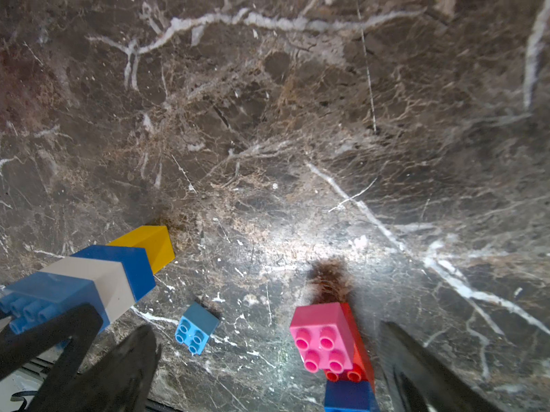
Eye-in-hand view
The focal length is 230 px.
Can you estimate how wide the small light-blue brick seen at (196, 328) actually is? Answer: 3.3 cm.
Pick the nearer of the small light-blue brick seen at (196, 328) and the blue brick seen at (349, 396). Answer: The blue brick.
